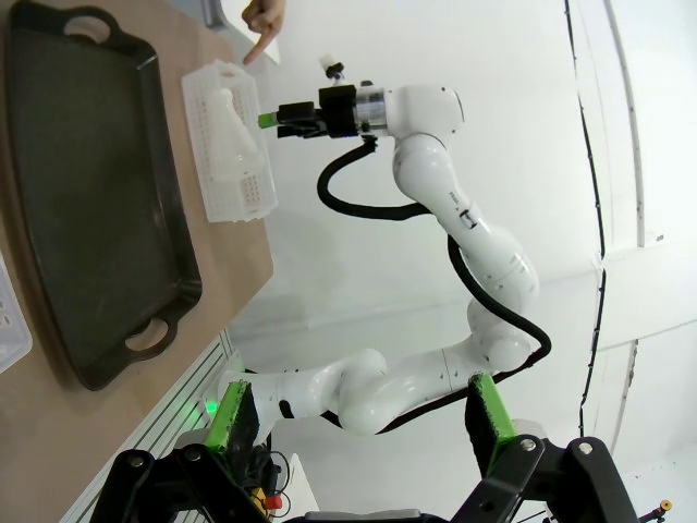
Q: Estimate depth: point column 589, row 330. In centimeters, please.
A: 153.1 centimeters.
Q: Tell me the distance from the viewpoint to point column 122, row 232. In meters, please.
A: About 0.423 meters from the camera.
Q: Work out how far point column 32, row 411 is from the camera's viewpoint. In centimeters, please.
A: It's about 24.4 centimeters away.
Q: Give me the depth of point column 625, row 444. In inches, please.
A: That's 68.8 inches.
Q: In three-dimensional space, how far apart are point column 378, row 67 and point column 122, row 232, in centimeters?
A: Straight line: 121.0 centimeters.
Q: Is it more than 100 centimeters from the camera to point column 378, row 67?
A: yes
